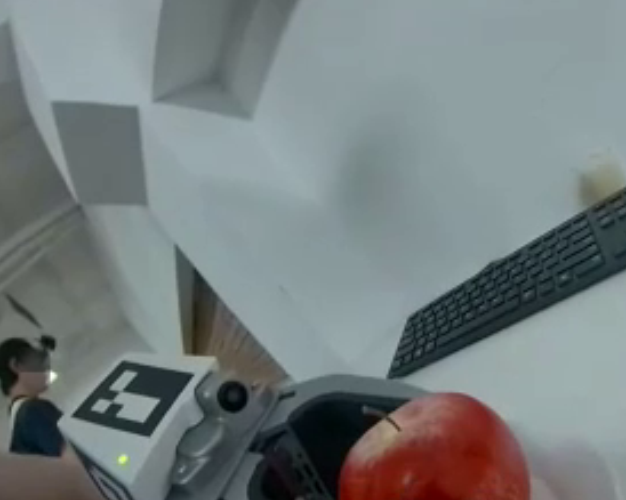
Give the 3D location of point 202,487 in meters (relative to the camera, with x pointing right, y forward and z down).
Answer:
(-0.061, 0.148, 0.108)

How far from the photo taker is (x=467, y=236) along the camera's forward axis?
556 mm

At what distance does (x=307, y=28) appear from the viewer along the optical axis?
24.03 inches

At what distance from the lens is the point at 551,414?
0.161m

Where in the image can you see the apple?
(435,457)

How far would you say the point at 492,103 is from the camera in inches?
16.88

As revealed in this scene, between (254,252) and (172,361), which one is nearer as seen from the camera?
(172,361)

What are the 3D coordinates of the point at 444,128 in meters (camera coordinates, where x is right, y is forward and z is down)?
(0.185, 0.503, -0.190)

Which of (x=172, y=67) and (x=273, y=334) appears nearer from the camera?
(x=172, y=67)

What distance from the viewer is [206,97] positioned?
0.854 meters

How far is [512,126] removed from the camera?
0.419m

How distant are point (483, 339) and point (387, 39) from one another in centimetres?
45.8

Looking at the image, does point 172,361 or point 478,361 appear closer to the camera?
point 172,361

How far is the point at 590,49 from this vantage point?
0.998 ft

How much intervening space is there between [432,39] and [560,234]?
32.4 centimetres

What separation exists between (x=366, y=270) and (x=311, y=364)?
27.3 cm

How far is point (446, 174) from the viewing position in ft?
1.759

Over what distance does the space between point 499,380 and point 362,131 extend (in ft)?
1.655

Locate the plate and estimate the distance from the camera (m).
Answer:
(581, 496), 0.099 m
